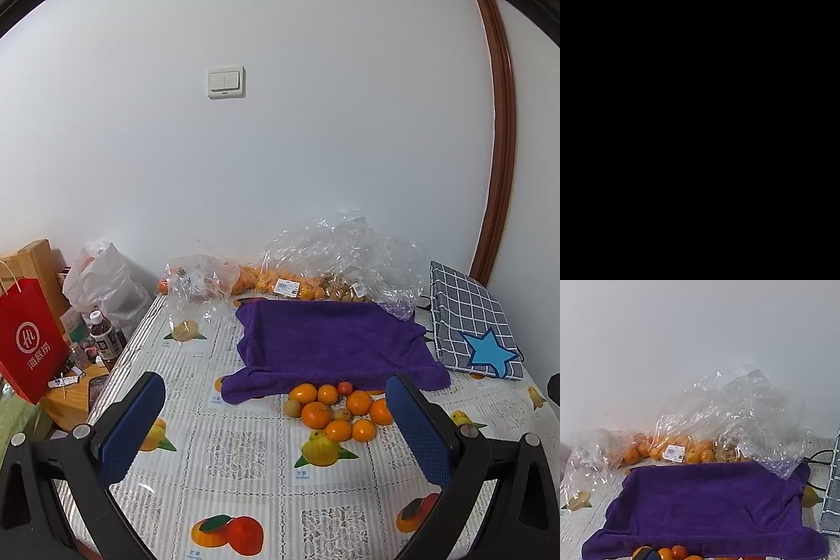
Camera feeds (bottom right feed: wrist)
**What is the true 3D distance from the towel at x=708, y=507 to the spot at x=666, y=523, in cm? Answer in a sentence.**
In the real scene, the towel at x=708, y=507 and the spot at x=666, y=523 are separated by 8.3 centimetres, point to point.

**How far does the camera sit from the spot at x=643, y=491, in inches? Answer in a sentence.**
The spot at x=643, y=491 is at a depth of 22.6 inches.

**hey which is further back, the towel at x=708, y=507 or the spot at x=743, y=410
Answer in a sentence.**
Measured from the camera, the farther of the towel at x=708, y=507 and the spot at x=743, y=410 is the spot at x=743, y=410.

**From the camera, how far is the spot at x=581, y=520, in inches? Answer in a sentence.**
The camera sees the spot at x=581, y=520 at a depth of 20.9 inches.

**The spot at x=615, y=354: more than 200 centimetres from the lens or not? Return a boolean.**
false

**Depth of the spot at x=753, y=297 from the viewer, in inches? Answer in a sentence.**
Relative to the camera, the spot at x=753, y=297 sits at a depth of 24.6 inches.

